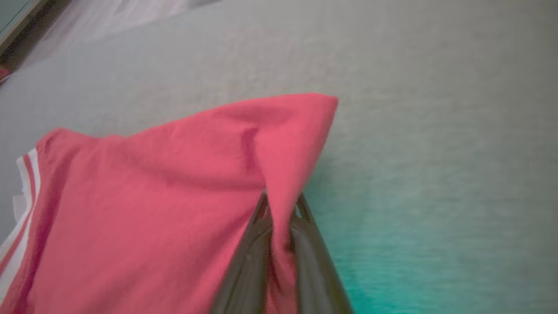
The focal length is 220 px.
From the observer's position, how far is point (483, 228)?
9.5 centimetres

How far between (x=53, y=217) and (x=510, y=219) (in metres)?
0.269

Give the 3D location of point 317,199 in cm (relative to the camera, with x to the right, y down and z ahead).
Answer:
(2.0, 1.3, 11.7)

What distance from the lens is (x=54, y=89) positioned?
0.820ft

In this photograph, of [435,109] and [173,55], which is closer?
[435,109]

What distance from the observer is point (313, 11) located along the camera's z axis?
0.602 ft

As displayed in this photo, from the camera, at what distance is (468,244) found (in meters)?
0.095

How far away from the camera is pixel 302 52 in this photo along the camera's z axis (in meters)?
0.162

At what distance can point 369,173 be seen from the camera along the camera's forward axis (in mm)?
115

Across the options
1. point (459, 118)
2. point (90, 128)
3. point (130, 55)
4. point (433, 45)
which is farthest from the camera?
point (130, 55)

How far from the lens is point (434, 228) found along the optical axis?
0.100m

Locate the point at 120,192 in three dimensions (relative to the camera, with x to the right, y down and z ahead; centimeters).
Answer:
(-9.9, 1.1, 13.1)

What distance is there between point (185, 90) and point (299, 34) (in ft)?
0.340

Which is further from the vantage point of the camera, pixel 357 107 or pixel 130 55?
pixel 130 55

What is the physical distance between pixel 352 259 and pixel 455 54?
14.5cm

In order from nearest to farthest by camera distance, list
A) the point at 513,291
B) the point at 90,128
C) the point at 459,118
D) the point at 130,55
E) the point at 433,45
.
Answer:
the point at 513,291, the point at 459,118, the point at 433,45, the point at 90,128, the point at 130,55

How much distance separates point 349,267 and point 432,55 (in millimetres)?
144

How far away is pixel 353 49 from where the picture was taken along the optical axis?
5.99 inches

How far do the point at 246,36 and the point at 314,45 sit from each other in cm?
6.6

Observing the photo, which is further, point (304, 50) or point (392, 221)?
point (304, 50)

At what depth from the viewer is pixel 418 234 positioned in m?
0.100

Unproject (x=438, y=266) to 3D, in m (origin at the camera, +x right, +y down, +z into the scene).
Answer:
(0.072, 0.041, 0.094)
